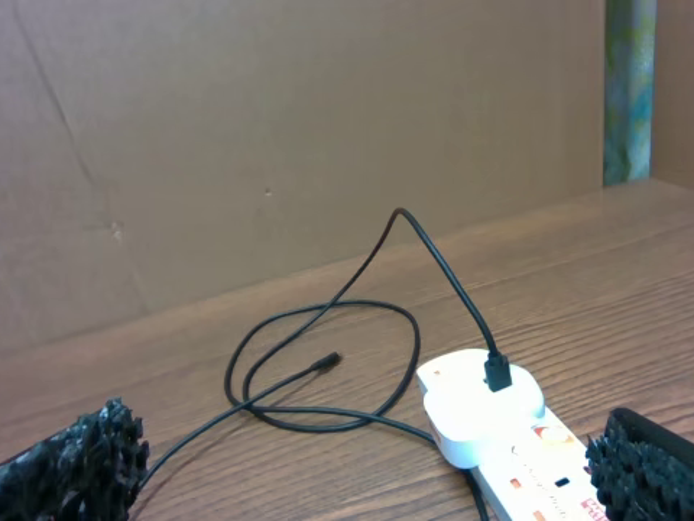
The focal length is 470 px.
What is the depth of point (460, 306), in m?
0.47
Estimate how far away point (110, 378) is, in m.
0.49
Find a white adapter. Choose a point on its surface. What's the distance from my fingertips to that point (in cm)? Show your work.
Where the fingertips would meet: at (375, 430), depth ≈ 9.5 cm
White adapter: at (503, 439), depth ≈ 26.8 cm
Ahead = object depth − fingertip depth = 26.8 − 9.5 = 17.3 cm
Right of the fingertips ≈ 7.3 cm
Down from the fingertips ≈ 6.9 cm
Distance = √(ahead² + right² + down²) = √(17.3² + 7.3² + 6.9²) = 20.0 cm
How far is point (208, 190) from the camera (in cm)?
57.4
